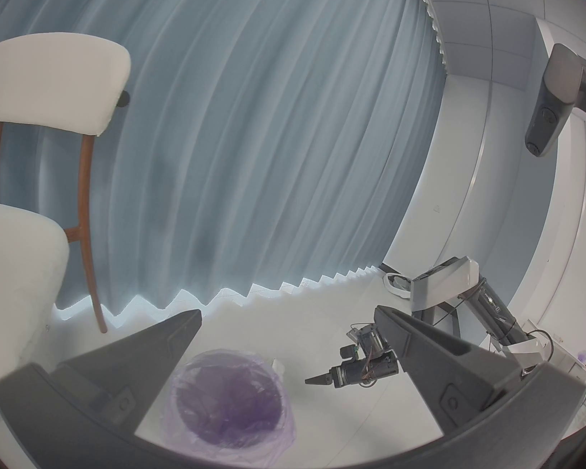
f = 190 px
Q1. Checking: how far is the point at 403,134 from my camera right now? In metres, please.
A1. Depth: 1.096 m.

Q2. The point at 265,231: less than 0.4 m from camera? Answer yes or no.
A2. no

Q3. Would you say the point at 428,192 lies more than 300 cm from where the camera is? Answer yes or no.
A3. no

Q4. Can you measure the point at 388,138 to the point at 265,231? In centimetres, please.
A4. Around 96.1 cm.

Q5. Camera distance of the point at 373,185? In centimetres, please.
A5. Roughly 115.6 cm.

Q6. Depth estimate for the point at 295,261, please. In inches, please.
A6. 41.3 in.

